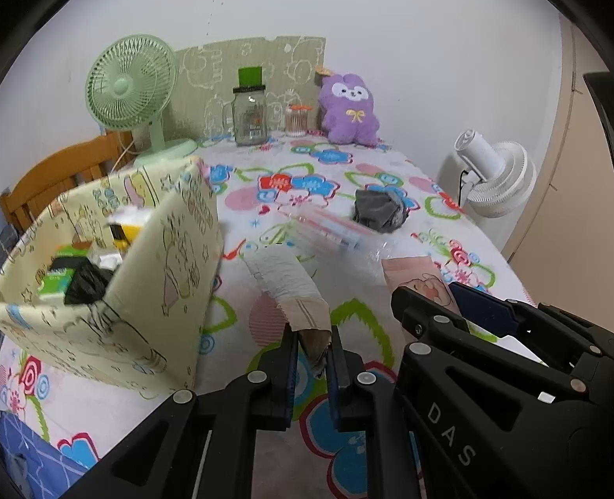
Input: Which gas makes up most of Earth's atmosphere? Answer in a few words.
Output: Nitrogen gas
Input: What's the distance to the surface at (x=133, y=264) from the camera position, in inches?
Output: 3.3
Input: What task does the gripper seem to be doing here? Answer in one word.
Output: Sorting
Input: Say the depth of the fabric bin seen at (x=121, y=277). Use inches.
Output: 3.0
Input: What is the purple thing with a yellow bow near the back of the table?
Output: It is a plush toy.
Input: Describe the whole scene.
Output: A black gripper is holding a crumpled, pale item over a table covered with a colorful floral cloth. A patterned box with a few items inside sits on the left, and a couple of loose items lie on the table. Fans, a glass jar and a purple plush toy can be seen farther back.
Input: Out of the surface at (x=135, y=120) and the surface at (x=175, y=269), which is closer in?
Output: surface at (x=175, y=269)
